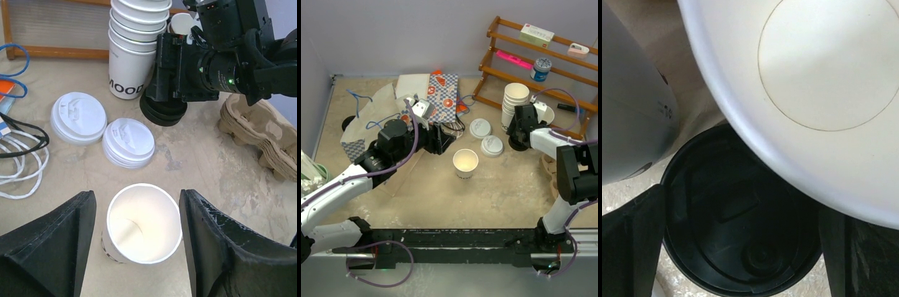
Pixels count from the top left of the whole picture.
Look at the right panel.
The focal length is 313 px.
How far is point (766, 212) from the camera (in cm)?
14.3
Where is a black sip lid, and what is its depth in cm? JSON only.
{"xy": [743, 251], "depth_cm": 14.4}
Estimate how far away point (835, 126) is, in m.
0.131
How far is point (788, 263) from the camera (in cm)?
14.4
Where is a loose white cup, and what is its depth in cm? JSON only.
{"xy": [865, 90], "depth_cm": 12.9}
